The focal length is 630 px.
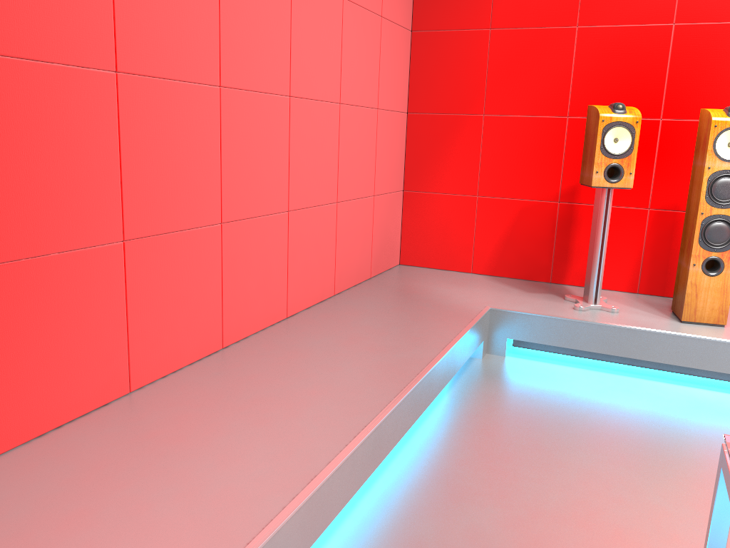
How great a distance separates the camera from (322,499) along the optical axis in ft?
5.23

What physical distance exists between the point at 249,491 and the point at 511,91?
3029 millimetres

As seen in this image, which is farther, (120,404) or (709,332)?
(709,332)

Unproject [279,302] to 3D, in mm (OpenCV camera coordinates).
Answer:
(-390, 131, 2869)

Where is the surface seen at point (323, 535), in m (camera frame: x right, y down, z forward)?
(-0.12, 0.73, 1.77)

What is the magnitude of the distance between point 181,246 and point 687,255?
7.96 ft

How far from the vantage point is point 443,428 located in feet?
8.06

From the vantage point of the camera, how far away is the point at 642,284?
3709 mm

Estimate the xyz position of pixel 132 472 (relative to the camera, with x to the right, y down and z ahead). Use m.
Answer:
(-0.58, 0.50, 1.59)

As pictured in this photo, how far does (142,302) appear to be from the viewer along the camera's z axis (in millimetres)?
2061

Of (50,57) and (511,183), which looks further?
(511,183)

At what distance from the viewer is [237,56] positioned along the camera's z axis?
236 centimetres

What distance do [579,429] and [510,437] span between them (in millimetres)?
303

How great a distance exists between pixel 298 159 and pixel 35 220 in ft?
4.58

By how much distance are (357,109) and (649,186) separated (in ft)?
5.63

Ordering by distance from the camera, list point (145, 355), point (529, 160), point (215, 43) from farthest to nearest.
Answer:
point (529, 160), point (215, 43), point (145, 355)

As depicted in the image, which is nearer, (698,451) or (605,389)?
(698,451)

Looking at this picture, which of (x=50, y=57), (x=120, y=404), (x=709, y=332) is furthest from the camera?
(x=709, y=332)

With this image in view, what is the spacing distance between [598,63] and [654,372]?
1.74 meters

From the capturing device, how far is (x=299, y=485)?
156 centimetres

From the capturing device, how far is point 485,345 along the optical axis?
130 inches

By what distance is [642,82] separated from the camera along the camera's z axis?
11.5 feet

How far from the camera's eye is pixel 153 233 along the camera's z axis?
81.4 inches
